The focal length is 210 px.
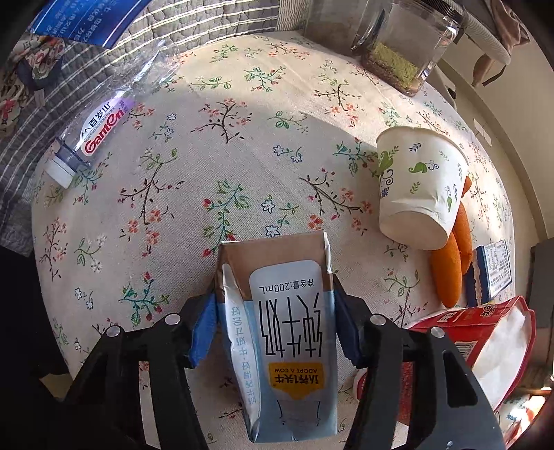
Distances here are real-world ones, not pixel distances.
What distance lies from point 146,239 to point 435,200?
0.622 ft

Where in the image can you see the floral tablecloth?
(194, 179)

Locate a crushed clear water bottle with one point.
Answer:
(104, 103)

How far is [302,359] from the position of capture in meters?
0.09

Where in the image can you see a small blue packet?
(491, 273)

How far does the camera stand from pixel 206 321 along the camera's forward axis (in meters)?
0.08

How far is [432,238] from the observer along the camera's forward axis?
0.11m

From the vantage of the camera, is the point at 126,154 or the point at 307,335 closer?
the point at 307,335

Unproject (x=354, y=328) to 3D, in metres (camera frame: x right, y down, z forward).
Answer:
(0.030, 0.040, 0.073)

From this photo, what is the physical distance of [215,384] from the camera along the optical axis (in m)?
0.11

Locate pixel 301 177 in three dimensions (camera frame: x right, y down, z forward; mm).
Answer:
(17, -35, 153)

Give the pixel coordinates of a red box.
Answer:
(481, 341)

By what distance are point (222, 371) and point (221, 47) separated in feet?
1.11

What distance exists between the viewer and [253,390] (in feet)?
0.28

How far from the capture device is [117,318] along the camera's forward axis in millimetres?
110

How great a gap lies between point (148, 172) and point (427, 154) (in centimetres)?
20.5

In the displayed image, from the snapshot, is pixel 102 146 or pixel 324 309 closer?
pixel 324 309

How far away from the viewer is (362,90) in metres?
0.19

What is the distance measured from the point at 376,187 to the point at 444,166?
61 mm

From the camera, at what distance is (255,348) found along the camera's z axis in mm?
91

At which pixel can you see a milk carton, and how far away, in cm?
[287, 339], 9.1 cm

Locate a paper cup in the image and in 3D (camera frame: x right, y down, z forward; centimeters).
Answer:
(420,190), at (8.9, -2.2, 10.9)
